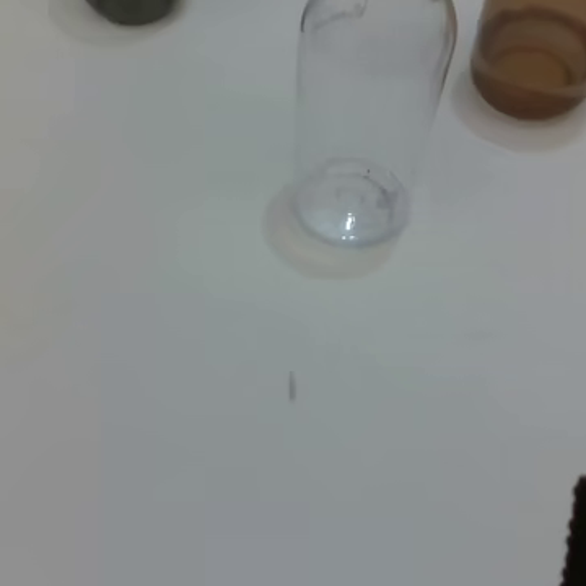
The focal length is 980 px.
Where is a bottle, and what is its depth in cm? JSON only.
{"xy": [380, 26], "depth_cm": 35.7}
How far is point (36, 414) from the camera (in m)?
0.389
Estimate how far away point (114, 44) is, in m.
0.537
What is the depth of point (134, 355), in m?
0.408
